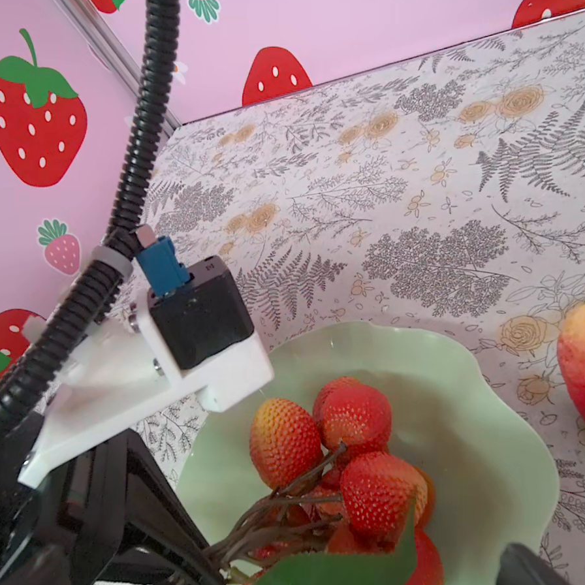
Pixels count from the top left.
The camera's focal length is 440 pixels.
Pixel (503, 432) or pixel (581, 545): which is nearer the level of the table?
pixel (581, 545)
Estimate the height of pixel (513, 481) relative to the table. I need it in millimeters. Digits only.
45
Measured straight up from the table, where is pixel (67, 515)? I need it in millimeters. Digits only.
202
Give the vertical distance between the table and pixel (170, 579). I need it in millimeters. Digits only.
145
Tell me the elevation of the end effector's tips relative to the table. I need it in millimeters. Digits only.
198
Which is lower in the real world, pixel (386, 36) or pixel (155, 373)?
pixel (386, 36)
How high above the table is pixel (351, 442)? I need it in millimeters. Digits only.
93
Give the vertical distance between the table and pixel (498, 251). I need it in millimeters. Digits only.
0
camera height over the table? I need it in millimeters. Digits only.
289
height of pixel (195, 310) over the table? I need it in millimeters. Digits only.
209
